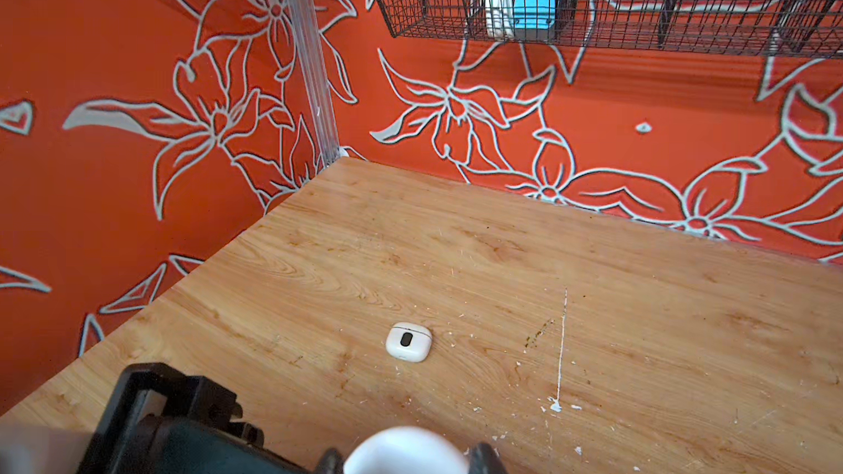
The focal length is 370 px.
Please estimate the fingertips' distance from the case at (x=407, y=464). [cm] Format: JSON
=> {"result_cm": 2.4}
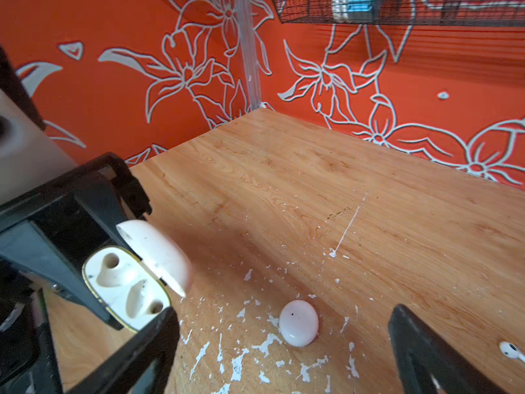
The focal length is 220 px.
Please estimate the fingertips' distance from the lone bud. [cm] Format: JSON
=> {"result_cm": 33.2}
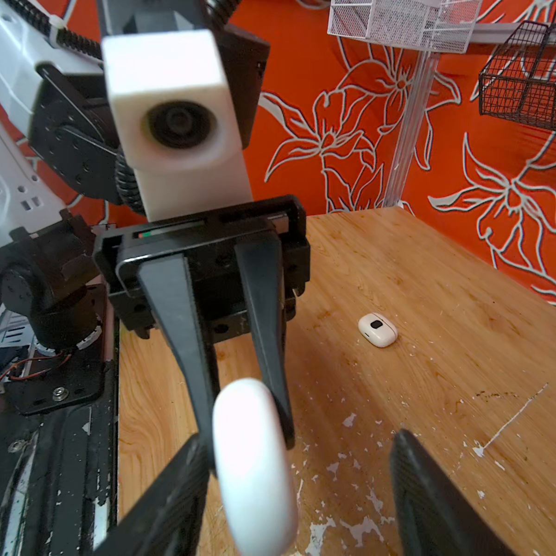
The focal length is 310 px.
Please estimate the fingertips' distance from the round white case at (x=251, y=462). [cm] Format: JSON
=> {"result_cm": 1.4}
